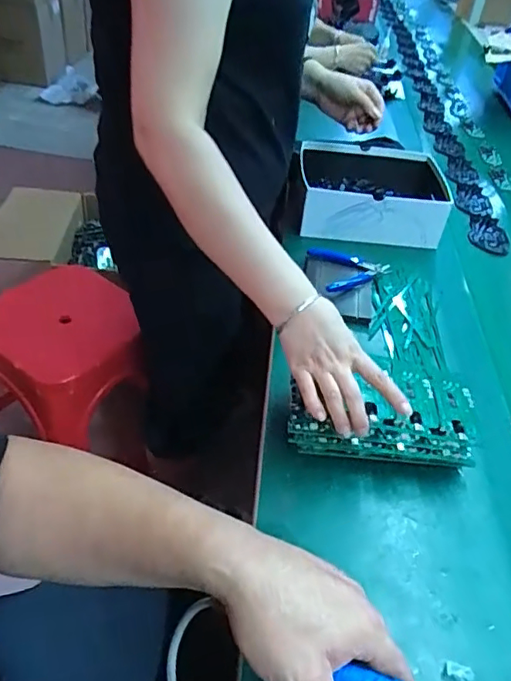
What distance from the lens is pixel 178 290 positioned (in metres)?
1.12

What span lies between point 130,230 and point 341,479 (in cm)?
60.9

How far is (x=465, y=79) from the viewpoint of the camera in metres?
2.33

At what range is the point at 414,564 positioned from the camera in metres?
0.52

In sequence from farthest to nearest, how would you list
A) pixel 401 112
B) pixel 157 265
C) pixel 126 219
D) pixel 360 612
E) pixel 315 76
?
pixel 401 112 → pixel 157 265 → pixel 126 219 → pixel 315 76 → pixel 360 612

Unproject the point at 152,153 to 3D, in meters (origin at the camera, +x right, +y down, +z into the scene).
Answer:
(-0.106, -0.193, 0.573)

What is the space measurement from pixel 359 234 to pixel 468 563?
1.848 ft

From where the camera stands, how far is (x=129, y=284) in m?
1.12

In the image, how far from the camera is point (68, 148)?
101.32 inches

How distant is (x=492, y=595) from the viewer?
50.0 cm

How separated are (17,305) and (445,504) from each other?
93.2 cm

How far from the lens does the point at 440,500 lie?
58.0 centimetres

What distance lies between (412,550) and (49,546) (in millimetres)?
331

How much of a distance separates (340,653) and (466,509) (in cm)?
28.3

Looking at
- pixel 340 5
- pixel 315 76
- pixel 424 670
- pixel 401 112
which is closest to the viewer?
pixel 424 670

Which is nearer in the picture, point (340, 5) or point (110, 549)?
point (110, 549)

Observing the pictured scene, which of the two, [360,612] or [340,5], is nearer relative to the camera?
[360,612]

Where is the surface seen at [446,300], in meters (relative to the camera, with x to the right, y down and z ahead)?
(0.293, -0.062, 0.838)

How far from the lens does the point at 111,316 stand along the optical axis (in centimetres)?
111.0

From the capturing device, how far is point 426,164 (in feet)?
3.50

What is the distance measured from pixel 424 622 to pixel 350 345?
0.857ft

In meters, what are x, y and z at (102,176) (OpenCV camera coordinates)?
(-0.236, -0.253, 0.860)

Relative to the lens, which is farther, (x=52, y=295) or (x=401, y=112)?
(x=401, y=112)
